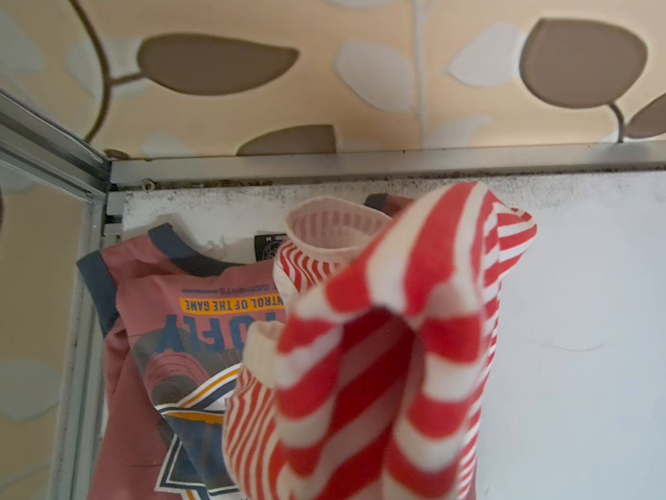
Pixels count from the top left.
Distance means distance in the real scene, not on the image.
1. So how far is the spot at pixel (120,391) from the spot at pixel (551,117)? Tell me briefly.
Estimated: 39.9 cm.
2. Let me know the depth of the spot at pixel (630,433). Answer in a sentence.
The depth is 23.8 cm.
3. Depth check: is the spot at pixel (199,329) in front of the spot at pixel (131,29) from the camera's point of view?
No.
